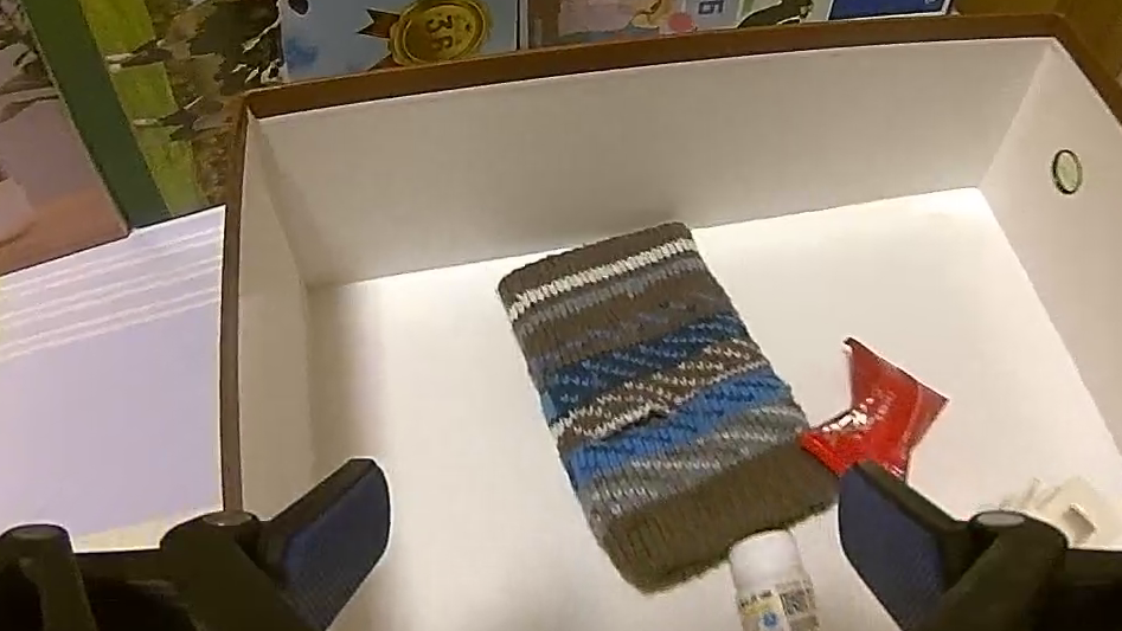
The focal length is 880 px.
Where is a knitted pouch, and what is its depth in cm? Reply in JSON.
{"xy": [674, 425], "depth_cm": 32.5}
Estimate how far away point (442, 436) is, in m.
0.340
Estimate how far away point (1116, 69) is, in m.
0.899
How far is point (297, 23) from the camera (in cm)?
33.9
